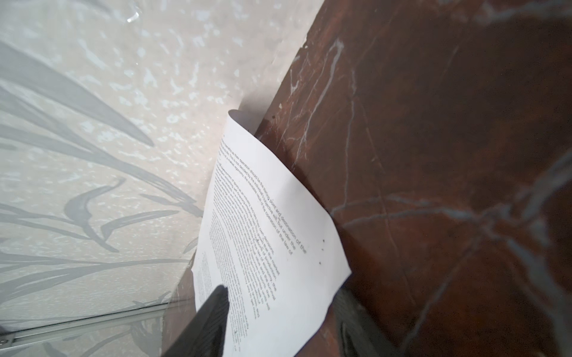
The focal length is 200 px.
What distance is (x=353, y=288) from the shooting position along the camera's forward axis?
0.094 meters

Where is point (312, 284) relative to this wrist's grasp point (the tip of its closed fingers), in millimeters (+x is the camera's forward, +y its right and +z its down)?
(18, 20, 4)

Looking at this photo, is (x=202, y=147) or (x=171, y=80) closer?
(x=171, y=80)

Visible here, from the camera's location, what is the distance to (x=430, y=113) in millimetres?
76

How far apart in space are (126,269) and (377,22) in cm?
57.6

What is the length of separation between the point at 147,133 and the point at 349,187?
0.697 ft

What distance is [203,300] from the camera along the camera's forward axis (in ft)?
0.881

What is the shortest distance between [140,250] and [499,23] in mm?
509

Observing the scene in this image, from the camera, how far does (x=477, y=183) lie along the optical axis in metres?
0.063

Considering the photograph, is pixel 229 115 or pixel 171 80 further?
pixel 229 115

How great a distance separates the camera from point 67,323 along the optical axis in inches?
23.05

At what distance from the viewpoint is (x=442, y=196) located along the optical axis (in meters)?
0.070

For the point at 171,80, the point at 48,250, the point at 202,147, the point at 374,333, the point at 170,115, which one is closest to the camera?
the point at 374,333

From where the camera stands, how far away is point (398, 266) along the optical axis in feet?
0.260

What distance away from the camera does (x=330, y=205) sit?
11.2 cm

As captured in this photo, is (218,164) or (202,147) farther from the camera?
(202,147)

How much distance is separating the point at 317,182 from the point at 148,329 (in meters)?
0.870

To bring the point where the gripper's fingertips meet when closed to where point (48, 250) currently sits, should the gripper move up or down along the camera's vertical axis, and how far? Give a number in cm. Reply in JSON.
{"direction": "down", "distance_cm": 5.7}

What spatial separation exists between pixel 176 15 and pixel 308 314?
20.8 cm

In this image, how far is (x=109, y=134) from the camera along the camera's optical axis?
7.98 inches

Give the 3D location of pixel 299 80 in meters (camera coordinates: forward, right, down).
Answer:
(0.148, 0.015, -0.068)

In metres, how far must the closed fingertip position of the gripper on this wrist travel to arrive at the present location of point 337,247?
0.037

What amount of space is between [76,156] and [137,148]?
0.191 ft

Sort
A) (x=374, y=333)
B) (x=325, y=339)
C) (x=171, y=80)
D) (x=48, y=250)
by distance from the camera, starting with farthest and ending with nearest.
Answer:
(x=48, y=250), (x=171, y=80), (x=325, y=339), (x=374, y=333)

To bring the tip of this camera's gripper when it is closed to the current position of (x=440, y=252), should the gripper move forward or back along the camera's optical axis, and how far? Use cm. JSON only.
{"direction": "back", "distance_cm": 2.6}

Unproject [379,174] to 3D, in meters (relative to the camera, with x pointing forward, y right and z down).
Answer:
(0.090, 0.045, -0.002)

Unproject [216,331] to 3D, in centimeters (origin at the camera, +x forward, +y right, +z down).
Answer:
(7.7, -2.4, 5.5)
